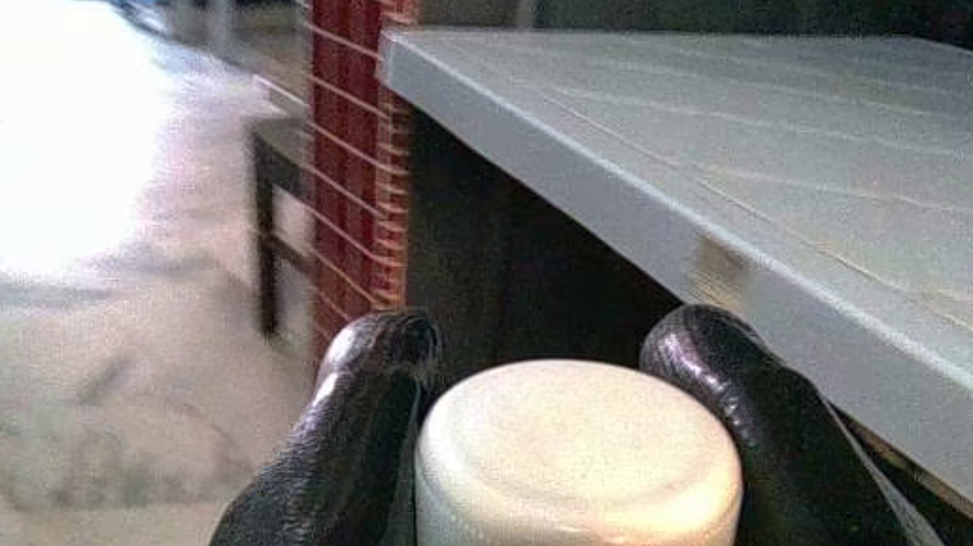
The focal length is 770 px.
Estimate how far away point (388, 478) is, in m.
0.065
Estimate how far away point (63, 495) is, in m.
1.042
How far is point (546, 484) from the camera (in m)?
0.063
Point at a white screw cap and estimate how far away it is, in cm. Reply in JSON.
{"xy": [575, 516], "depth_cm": 6.0}
